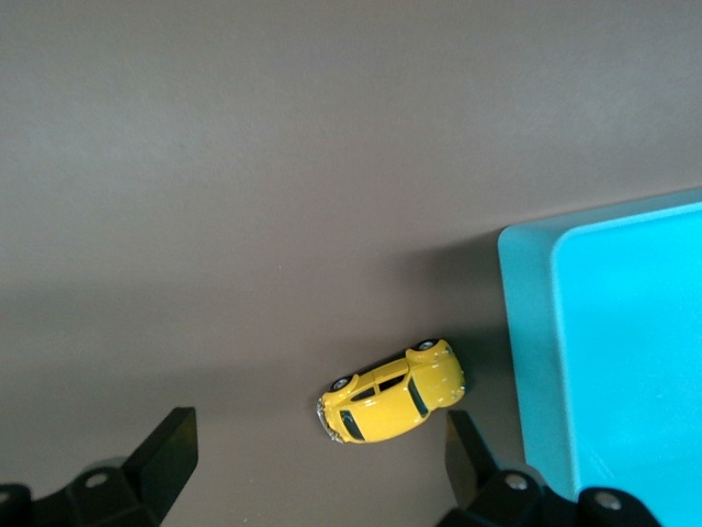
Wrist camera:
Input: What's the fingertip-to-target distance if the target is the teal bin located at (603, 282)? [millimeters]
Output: 251mm
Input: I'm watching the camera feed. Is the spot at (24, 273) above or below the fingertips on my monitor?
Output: above
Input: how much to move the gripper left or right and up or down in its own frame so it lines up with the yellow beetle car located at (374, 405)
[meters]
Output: 0.026m to the right and 0.050m down
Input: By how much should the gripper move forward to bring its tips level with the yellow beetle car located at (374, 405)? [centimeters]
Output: 12.0cm
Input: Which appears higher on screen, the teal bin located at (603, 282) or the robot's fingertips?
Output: the teal bin located at (603, 282)
